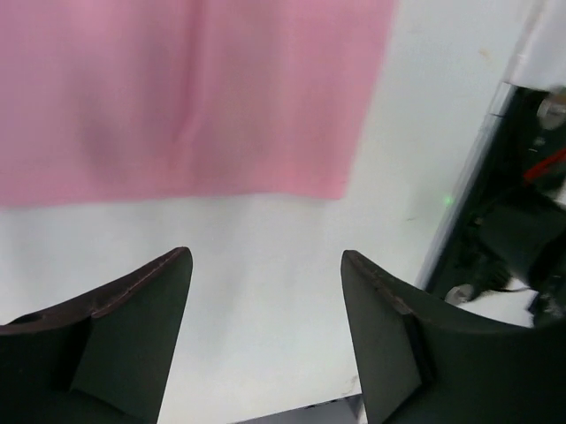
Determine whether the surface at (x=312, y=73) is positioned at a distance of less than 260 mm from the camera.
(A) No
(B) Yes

(B) Yes

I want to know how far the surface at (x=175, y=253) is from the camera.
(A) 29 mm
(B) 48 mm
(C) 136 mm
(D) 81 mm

(C) 136 mm

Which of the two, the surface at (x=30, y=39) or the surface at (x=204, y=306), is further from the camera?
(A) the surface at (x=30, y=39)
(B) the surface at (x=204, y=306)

(B) the surface at (x=204, y=306)

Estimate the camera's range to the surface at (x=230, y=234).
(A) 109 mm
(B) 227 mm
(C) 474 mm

(B) 227 mm

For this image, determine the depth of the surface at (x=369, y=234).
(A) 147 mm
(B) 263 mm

(B) 263 mm

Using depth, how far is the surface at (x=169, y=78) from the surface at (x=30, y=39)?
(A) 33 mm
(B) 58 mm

(B) 58 mm

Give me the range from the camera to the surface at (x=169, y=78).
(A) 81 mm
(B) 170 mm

(B) 170 mm

